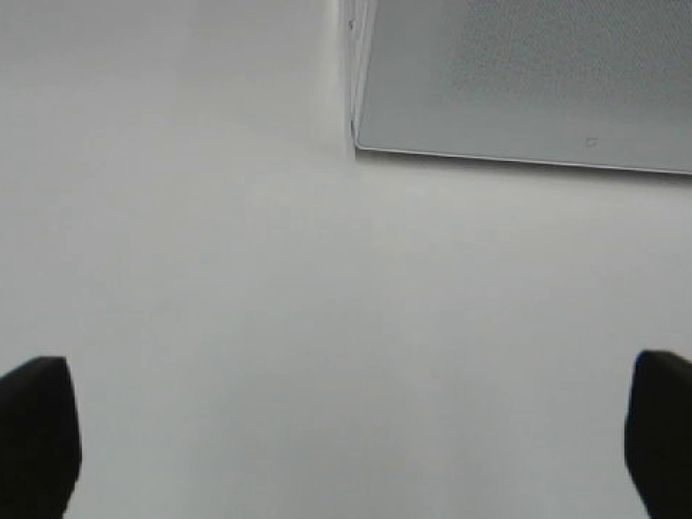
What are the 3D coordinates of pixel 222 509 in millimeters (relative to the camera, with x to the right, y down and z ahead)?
(-61, 123, 359)

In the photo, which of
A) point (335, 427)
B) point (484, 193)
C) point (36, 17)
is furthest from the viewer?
point (36, 17)

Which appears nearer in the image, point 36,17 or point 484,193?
point 484,193

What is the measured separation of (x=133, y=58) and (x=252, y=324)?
277 mm

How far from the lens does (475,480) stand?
1.239ft

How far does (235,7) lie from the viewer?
633 millimetres

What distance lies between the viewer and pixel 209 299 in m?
0.43

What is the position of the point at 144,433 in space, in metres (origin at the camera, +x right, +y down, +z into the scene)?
(-0.105, 0.091, 0.380)

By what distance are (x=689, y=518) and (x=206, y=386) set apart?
0.32m

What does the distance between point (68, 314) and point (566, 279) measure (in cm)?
30.9

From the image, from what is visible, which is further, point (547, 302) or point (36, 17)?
point (36, 17)

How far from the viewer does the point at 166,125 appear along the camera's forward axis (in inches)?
20.81

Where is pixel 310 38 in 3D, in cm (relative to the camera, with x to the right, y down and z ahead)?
(-3.2, -19.4, 61.3)

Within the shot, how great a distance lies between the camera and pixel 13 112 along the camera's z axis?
0.52 meters

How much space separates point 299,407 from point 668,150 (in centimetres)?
31.7

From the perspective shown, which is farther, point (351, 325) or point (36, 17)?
point (36, 17)

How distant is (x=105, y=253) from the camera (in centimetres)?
45.1

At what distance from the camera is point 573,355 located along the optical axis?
1.406ft

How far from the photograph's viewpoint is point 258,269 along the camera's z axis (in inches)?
17.79

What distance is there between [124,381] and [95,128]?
0.699ft

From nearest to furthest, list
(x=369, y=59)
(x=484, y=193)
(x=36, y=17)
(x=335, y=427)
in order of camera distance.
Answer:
1. (x=335, y=427)
2. (x=369, y=59)
3. (x=484, y=193)
4. (x=36, y=17)

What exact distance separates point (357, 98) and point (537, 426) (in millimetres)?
240

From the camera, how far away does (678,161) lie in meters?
0.51
